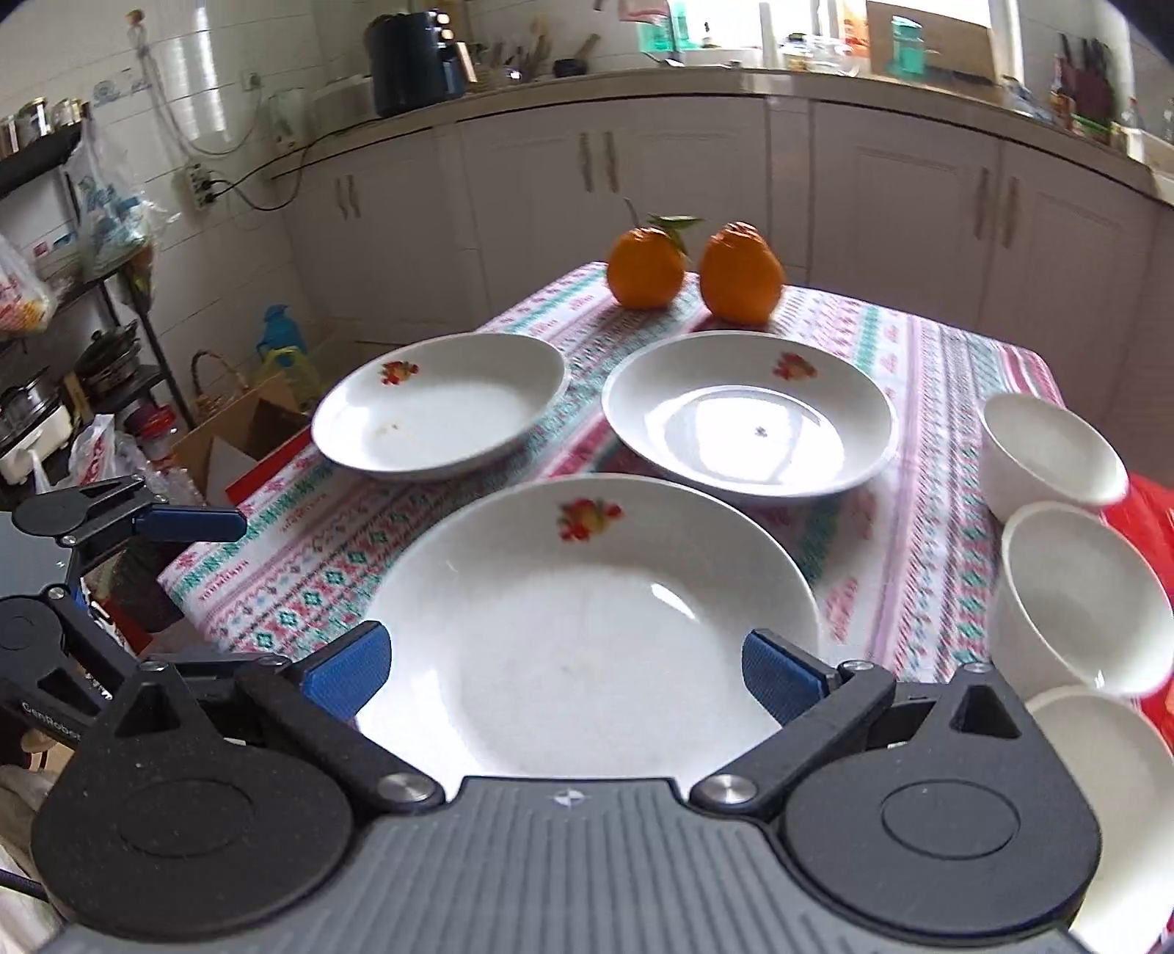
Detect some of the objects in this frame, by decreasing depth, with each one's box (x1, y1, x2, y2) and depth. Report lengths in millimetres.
1. blue plastic bottle: [256, 305, 307, 368]; 1502 mm
2. wicker basket: [191, 349, 250, 423]; 1143 mm
3. cardboard box: [174, 376, 310, 503]; 1044 mm
4. orange fruit: [607, 227, 687, 310]; 475 mm
5. orange fruit: [699, 222, 785, 327]; 431 mm
6. white plate: [312, 333, 566, 480]; 399 mm
7. white plate: [602, 332, 897, 502]; 348 mm
8. white plate: [358, 475, 820, 796]; 234 mm

